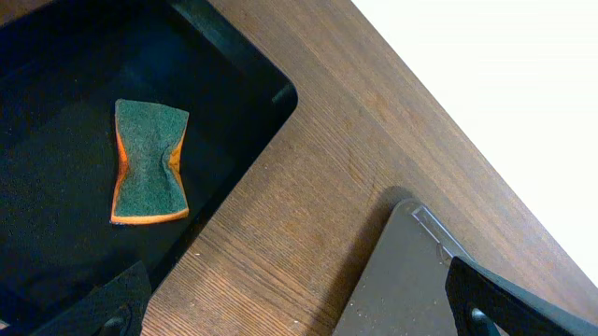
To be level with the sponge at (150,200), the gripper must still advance 127 mm.
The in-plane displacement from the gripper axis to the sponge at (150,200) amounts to 115 mm left and 52 mm down.
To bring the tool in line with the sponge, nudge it left.
